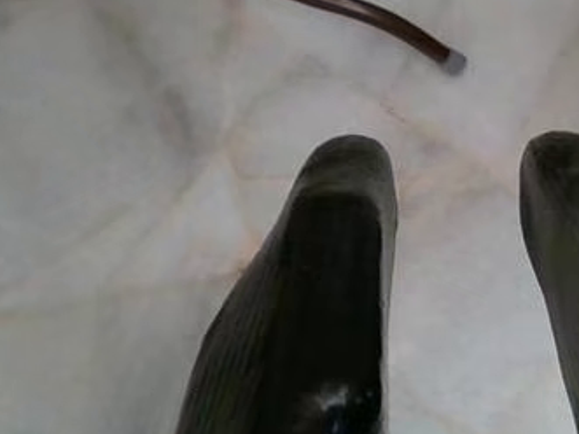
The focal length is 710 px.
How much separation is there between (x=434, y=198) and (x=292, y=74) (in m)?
0.218

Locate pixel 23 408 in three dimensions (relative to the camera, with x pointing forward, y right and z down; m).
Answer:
(0.747, -0.254, 0.183)

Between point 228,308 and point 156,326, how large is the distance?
696 mm

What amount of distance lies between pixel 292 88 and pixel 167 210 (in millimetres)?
193

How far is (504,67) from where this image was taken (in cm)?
77.5

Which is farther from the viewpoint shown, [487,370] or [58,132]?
[58,132]

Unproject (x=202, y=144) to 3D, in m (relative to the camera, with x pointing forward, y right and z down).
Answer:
(0.801, -0.095, -0.081)

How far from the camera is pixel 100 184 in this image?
0.809 m

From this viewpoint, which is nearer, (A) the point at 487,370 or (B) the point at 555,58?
(A) the point at 487,370

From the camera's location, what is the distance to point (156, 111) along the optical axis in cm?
82.4

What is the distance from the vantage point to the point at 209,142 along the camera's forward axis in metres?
0.800

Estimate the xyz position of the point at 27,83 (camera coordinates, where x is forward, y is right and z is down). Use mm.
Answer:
(867, -309, -160)

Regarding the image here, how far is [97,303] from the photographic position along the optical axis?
76.5cm

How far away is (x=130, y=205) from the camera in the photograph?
2.605ft

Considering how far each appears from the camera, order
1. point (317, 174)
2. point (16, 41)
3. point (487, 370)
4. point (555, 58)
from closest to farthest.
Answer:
point (317, 174) → point (487, 370) → point (555, 58) → point (16, 41)

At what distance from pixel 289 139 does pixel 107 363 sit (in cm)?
29.1

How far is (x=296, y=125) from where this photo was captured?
2.588ft

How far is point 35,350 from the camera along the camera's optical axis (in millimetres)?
761

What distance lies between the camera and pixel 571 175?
0.250 feet

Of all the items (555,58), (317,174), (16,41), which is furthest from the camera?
(16,41)

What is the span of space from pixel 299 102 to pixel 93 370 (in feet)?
1.137

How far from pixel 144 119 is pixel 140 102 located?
0.077 feet
